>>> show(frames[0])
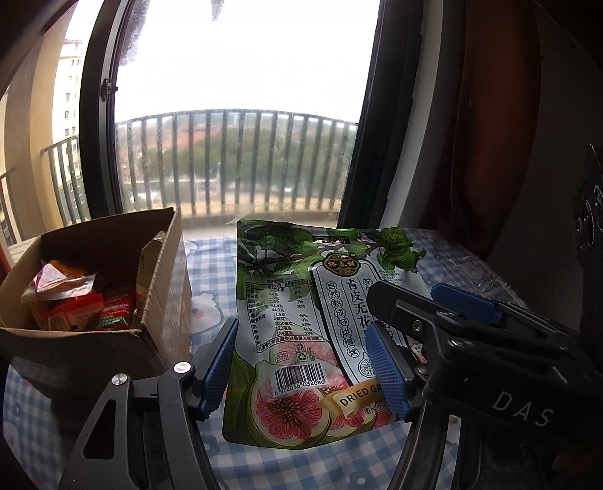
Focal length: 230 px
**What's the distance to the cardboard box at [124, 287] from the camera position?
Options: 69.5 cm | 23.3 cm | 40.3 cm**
23.3 cm

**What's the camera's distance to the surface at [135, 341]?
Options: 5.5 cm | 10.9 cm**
10.9 cm

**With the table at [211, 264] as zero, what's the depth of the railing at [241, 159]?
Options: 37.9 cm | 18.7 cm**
18.7 cm

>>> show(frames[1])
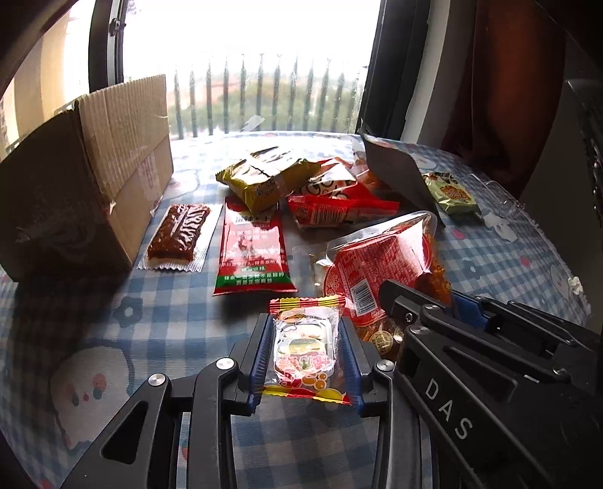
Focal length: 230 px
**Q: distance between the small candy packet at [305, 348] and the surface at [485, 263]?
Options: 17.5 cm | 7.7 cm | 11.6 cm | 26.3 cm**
26.3 cm

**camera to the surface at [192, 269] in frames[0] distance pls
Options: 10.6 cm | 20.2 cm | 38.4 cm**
38.4 cm

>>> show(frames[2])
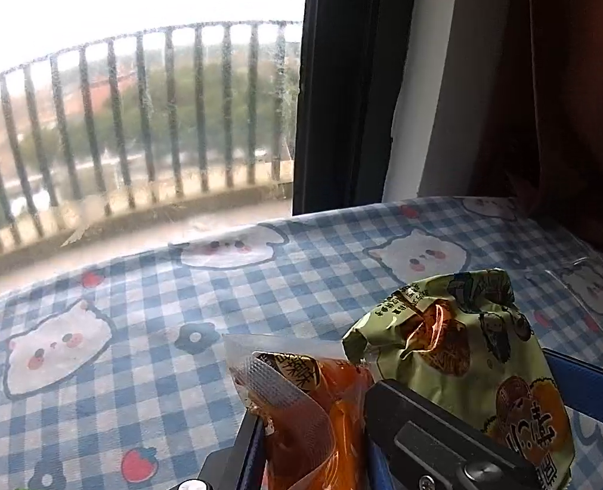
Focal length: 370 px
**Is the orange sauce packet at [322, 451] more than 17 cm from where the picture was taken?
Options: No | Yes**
No

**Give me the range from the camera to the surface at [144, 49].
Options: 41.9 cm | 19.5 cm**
41.9 cm

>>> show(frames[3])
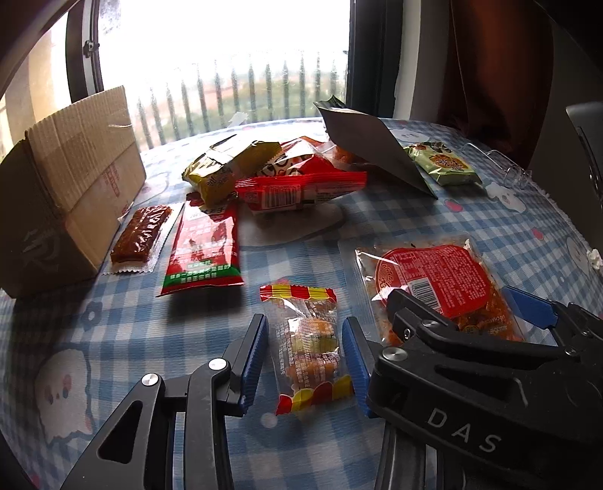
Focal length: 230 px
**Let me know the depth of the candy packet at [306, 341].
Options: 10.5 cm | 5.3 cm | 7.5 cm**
10.5 cm

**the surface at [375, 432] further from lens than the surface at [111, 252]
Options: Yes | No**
No

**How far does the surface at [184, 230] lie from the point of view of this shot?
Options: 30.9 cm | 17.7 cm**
17.7 cm

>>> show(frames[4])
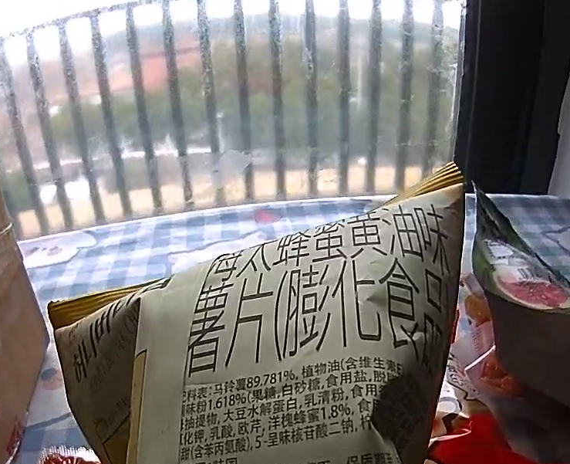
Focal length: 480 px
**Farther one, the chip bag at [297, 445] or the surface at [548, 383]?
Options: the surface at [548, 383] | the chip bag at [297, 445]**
the surface at [548, 383]

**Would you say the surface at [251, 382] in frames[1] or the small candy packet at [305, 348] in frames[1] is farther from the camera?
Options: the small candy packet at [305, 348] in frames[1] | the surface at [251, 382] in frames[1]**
the small candy packet at [305, 348] in frames[1]

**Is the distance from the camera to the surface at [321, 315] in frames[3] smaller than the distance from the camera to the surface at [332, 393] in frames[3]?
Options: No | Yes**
No

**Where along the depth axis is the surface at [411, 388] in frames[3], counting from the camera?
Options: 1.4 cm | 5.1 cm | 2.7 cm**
5.1 cm

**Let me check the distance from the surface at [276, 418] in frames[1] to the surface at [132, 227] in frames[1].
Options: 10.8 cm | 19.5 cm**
19.5 cm

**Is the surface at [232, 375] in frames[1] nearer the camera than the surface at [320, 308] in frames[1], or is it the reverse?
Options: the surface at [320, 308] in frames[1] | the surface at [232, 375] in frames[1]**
the surface at [232, 375] in frames[1]

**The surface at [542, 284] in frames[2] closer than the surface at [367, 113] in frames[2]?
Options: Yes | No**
Yes

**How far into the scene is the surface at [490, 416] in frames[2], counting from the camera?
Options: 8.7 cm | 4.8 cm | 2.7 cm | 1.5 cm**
8.7 cm

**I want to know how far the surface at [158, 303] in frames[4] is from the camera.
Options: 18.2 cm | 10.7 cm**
10.7 cm

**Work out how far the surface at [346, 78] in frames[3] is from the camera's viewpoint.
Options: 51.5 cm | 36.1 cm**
51.5 cm

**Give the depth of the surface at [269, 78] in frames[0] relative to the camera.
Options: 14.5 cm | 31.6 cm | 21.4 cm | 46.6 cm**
46.6 cm

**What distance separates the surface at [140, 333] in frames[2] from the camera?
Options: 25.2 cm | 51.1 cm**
25.2 cm

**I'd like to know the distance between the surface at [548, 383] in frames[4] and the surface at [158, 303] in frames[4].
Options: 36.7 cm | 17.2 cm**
17.2 cm

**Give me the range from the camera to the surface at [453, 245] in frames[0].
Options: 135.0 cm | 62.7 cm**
62.7 cm

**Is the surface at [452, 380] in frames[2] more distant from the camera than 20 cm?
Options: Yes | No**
No

